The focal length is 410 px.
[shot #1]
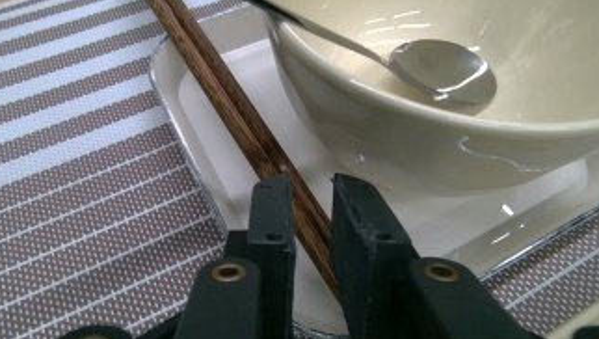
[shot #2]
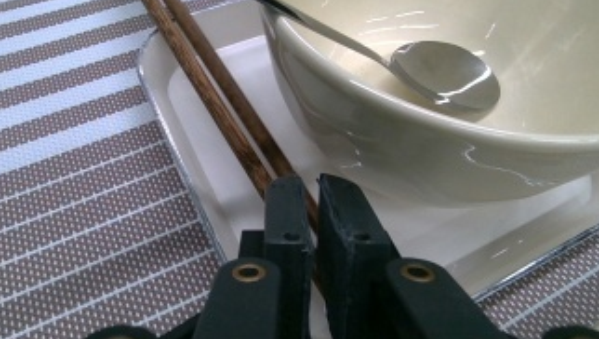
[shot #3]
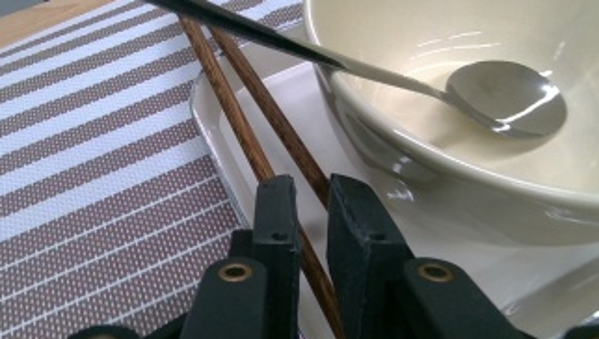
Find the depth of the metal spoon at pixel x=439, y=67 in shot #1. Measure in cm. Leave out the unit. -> 17
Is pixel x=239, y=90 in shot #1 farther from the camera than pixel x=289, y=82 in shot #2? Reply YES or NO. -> YES.
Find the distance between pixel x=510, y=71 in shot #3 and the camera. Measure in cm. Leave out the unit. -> 16
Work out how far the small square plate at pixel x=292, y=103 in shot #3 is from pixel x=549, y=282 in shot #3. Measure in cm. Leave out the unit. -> 12
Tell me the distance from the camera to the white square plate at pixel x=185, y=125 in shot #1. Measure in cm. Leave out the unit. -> 16
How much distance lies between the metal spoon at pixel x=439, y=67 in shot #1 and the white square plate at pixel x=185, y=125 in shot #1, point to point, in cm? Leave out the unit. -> 11
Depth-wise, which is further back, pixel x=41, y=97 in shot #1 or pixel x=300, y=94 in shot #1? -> pixel x=41, y=97 in shot #1
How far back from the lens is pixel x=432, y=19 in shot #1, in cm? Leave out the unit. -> 18
